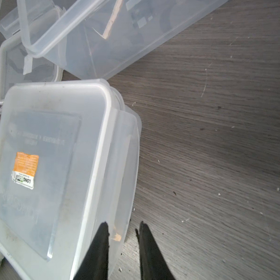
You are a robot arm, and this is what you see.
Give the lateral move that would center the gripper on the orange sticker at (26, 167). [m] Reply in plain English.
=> I'd say 0.110 meters left.
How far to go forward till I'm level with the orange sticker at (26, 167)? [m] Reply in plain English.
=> Around 0.072 meters forward.
